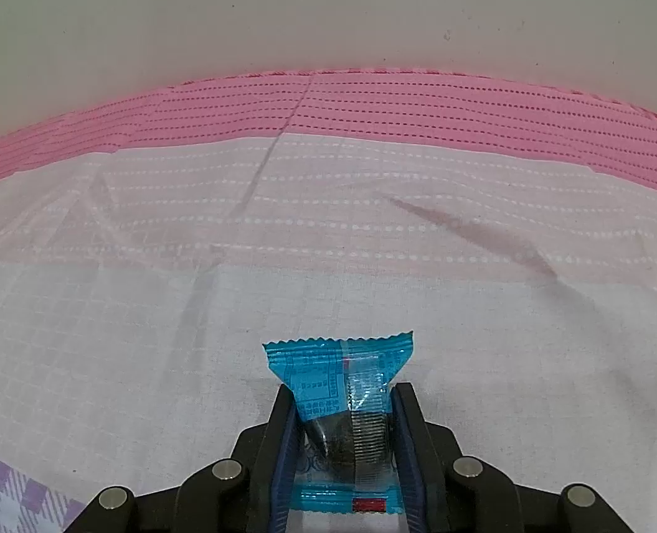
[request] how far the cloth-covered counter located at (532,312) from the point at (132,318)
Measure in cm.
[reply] 19.1cm
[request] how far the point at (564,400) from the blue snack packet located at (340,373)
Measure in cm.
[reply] 9.6cm
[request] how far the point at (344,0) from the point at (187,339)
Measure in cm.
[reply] 37.9cm
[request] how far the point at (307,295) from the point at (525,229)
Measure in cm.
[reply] 13.1cm
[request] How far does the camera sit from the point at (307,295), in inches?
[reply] 6.8in
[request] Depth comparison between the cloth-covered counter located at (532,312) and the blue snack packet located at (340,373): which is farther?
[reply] the cloth-covered counter
